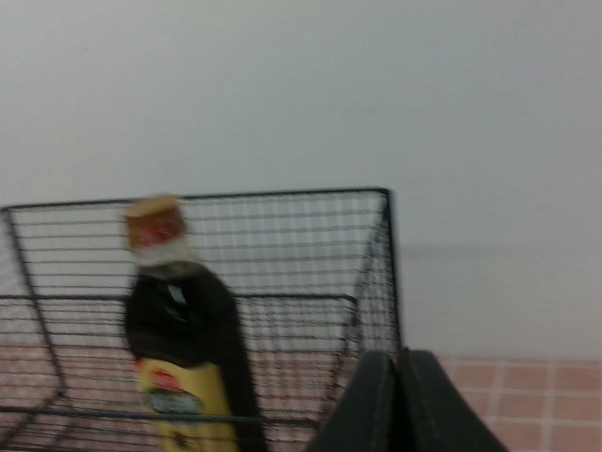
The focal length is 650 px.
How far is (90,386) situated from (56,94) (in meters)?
0.32

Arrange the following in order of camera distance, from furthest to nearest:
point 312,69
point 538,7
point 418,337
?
1. point 418,337
2. point 312,69
3. point 538,7

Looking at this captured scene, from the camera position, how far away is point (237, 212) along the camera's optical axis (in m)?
0.70

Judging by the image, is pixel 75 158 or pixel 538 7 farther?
pixel 75 158

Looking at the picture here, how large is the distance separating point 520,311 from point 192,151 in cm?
37.1

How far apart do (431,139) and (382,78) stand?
7.1cm

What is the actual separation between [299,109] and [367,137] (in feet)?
0.23

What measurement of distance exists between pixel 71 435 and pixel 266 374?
0.648 ft

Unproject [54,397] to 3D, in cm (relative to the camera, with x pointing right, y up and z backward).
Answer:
(-26.7, -18.6, -73.9)

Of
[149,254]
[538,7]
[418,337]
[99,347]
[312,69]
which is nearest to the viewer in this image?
[149,254]

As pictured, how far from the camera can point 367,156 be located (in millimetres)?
617

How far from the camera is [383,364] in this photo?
0.11 m

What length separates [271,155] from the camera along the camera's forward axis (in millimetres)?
654

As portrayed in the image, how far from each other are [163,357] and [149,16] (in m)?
0.37

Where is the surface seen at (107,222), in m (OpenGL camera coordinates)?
(-0.219, 0.004, -0.764)

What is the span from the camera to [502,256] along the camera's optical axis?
0.61 metres

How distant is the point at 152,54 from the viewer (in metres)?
0.65

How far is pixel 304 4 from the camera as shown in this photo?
0.58 m

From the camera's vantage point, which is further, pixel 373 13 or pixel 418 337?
pixel 418 337

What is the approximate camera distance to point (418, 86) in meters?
0.57

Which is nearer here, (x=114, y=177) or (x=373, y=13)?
(x=373, y=13)

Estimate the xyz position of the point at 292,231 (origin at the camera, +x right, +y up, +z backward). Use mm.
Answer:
(-8, -6, -684)

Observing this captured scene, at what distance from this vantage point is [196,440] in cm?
41.5
